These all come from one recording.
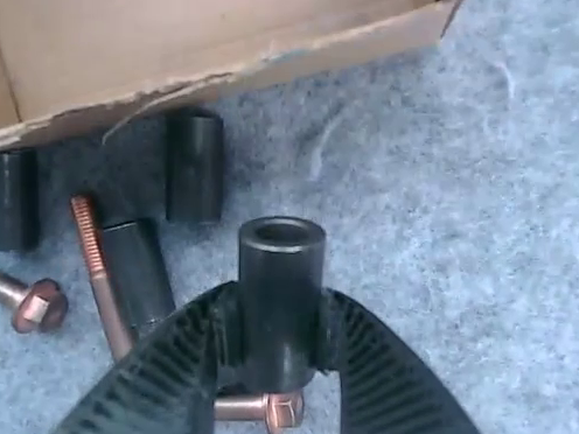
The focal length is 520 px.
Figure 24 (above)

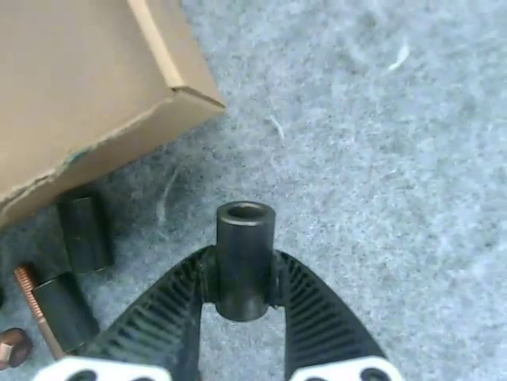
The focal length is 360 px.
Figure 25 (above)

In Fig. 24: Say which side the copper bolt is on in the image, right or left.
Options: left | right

left

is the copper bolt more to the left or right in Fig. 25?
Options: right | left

left

